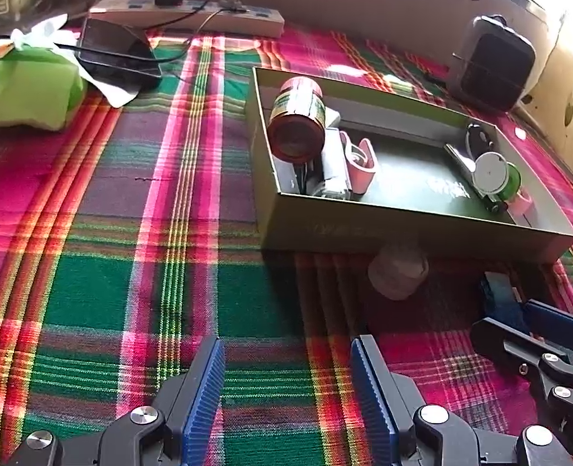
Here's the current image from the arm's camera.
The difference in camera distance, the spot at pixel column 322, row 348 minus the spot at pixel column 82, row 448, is 8.3 centimeters.
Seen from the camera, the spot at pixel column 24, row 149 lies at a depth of 18.7 centimeters.
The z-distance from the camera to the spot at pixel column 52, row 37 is 22.1 centimeters.
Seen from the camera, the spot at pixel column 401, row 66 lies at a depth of 48.9 centimeters.
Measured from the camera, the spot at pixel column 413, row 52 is 58.4 centimeters away.
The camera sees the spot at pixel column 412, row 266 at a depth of 16.8 centimeters.
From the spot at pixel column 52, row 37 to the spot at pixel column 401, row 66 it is 46.1 centimeters.
